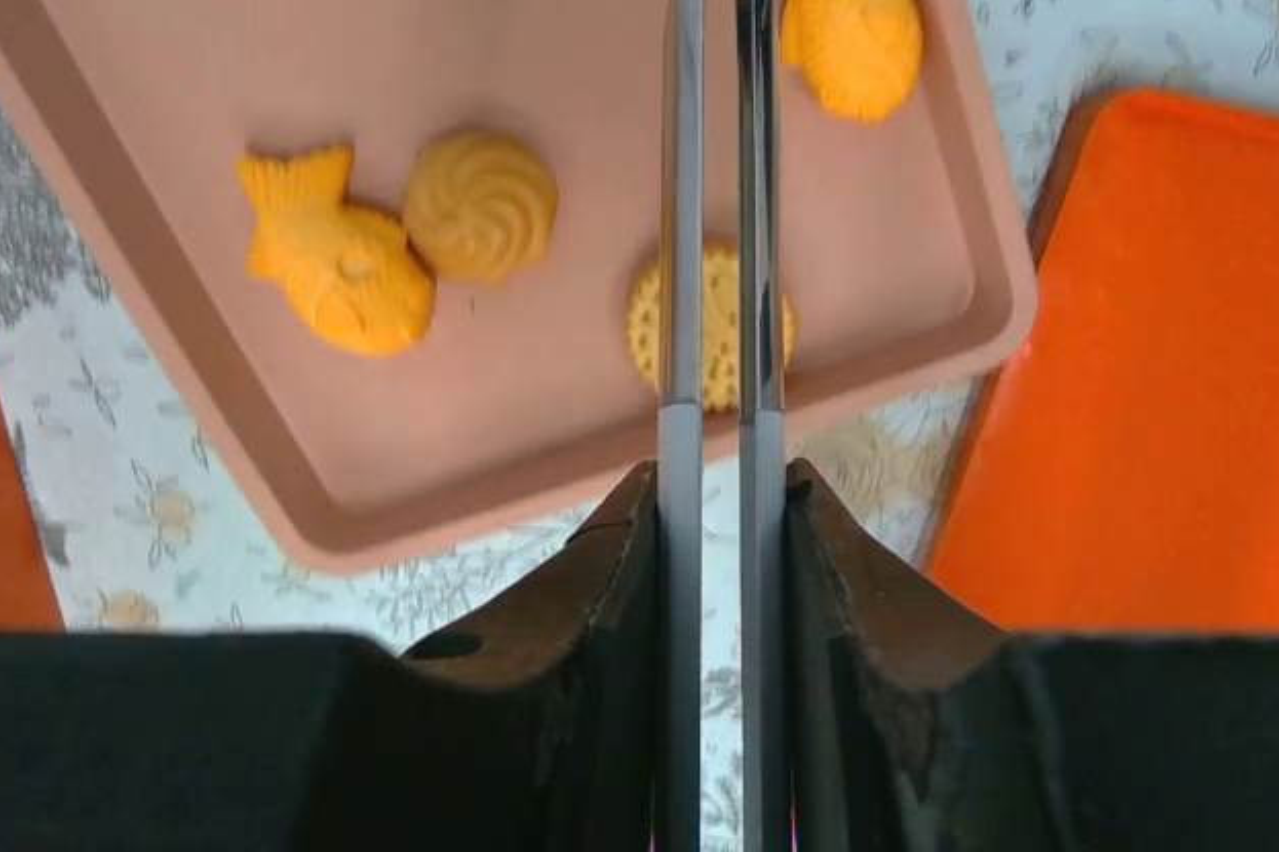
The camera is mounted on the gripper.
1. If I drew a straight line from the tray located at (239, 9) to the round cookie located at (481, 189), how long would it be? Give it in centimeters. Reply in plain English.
Around 8 cm.
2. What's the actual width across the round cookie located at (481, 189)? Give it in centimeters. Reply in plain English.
It measures about 4 cm.
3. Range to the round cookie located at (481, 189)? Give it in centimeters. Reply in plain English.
About 23 cm from the camera.
